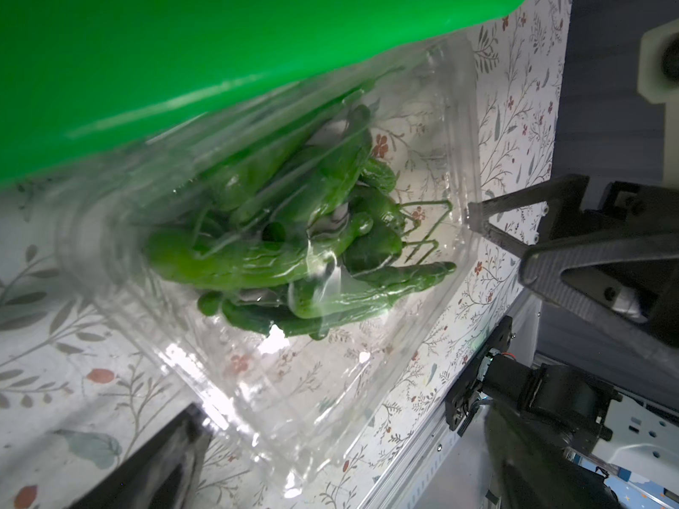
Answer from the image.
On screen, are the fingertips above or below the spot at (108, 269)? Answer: below
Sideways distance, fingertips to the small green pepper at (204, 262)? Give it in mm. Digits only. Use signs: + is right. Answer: -54
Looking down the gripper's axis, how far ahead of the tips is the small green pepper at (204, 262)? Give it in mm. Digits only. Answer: 35
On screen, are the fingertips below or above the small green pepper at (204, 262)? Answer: below
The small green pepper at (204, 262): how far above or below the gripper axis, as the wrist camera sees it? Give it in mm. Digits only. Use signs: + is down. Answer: -35
